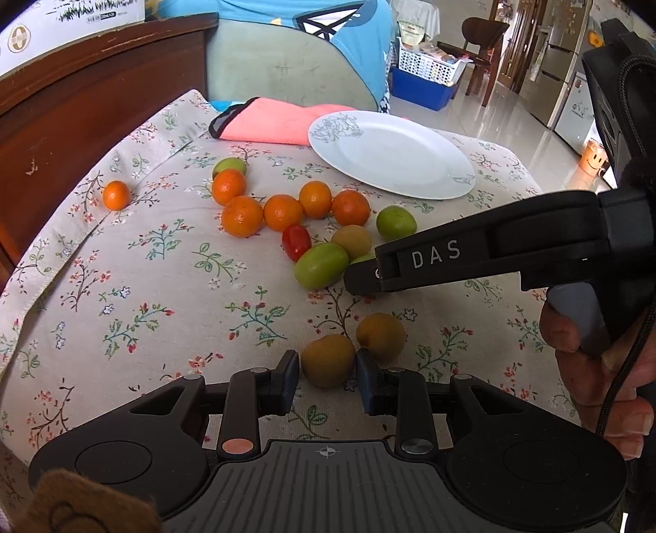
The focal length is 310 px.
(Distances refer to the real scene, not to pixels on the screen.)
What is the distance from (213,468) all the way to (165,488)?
13mm

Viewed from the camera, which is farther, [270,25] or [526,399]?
[270,25]

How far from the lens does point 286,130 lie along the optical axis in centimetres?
33.8

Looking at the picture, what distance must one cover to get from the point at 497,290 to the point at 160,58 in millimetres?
488

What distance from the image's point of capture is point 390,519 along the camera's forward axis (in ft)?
0.13

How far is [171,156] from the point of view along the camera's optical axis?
1.045 ft

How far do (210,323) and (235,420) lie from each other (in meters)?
0.12

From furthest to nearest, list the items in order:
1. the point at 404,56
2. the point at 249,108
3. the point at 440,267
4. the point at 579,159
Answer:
the point at 579,159
the point at 404,56
the point at 249,108
the point at 440,267

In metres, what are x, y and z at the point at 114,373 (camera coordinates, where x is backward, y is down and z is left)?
(-0.149, 0.055, 0.132)

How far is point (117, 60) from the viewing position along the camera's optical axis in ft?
0.69

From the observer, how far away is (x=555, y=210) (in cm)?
6.5

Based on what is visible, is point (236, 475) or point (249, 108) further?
point (249, 108)

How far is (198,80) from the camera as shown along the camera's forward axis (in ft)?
1.33

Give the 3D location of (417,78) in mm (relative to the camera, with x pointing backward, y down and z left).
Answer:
(-1470, -1224, -530)

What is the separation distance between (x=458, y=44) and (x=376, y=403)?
11.610 ft

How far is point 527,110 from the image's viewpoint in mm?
2527

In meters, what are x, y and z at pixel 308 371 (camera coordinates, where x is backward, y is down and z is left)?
(-0.146, 0.043, 0.010)

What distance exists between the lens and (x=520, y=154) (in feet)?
4.81

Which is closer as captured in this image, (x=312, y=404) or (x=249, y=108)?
(x=312, y=404)

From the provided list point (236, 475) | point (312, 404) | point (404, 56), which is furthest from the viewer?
point (404, 56)

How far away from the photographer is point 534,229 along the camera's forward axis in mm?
71

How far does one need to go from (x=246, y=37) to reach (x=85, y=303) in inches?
18.92

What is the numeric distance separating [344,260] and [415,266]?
0.10 metres
